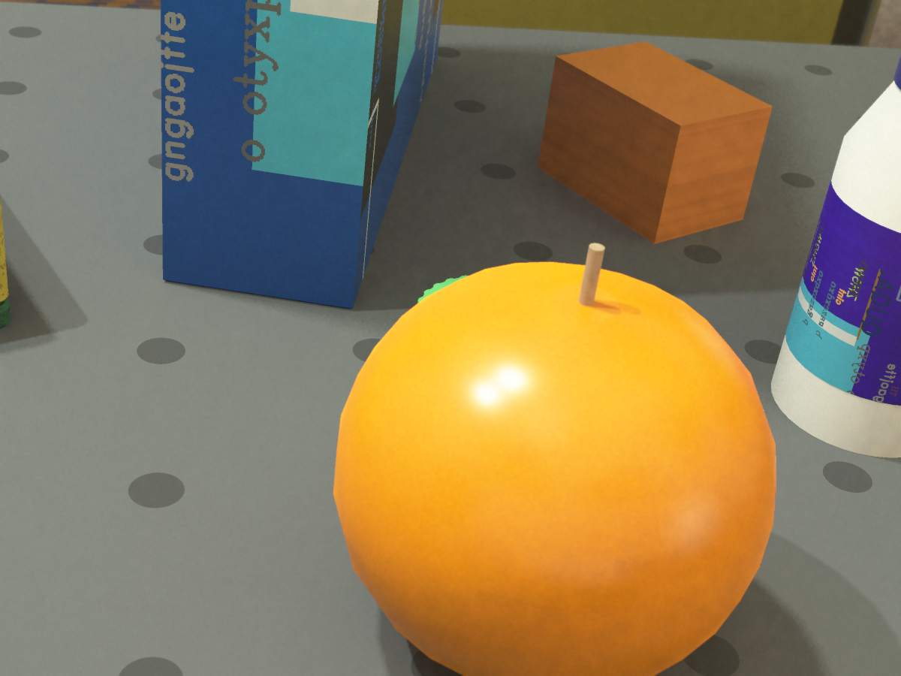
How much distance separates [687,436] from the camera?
19.7 centimetres

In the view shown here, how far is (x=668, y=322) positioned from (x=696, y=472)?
0.089ft

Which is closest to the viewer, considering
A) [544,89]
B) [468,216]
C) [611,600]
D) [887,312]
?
[611,600]

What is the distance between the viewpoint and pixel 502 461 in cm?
19.3

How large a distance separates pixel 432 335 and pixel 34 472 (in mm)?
105

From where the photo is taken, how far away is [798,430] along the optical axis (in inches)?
12.24

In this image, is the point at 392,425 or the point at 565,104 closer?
the point at 392,425

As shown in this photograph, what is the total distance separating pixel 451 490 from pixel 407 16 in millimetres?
197

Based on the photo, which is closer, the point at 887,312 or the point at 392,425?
the point at 392,425

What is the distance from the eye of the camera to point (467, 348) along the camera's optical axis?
0.668 feet

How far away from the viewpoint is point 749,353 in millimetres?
338

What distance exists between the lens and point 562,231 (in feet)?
1.258

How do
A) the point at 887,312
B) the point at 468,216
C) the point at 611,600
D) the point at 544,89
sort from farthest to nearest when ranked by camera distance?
1. the point at 544,89
2. the point at 468,216
3. the point at 887,312
4. the point at 611,600

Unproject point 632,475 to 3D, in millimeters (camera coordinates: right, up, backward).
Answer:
(27, -20, -192)

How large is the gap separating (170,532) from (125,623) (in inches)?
1.00

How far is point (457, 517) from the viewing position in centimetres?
19.5

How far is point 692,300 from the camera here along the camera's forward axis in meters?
0.358

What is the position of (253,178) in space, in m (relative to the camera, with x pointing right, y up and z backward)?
(-0.048, 0.039, -0.316)

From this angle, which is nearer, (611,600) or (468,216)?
(611,600)

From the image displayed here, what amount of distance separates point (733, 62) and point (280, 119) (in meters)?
0.272

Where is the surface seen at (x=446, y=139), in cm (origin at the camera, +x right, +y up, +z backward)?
(-0.1, 6.6, -43.0)

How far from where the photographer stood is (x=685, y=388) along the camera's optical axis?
201mm

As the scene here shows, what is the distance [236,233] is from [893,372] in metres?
0.160
